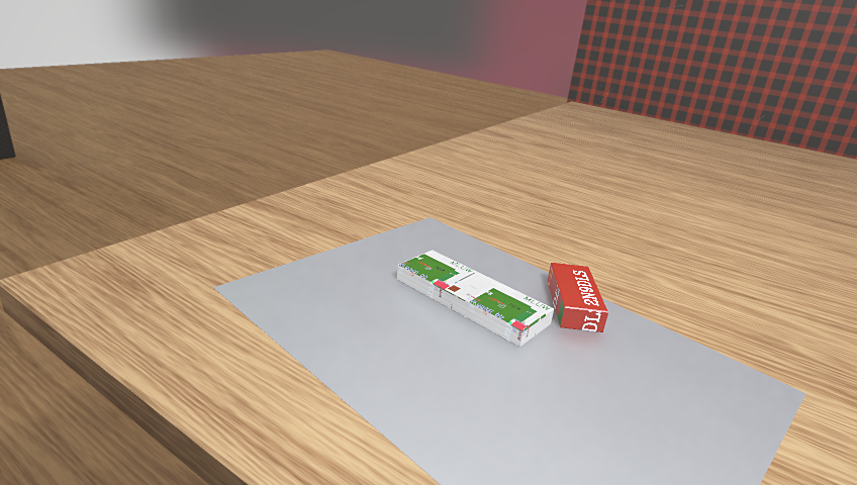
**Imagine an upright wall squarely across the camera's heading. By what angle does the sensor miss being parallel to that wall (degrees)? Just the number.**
26

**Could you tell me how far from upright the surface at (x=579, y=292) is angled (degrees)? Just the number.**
90

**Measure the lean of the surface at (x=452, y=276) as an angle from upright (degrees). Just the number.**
90

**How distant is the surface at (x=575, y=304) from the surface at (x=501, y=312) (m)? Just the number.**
0.06

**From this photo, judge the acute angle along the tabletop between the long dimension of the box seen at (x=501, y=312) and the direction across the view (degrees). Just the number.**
42

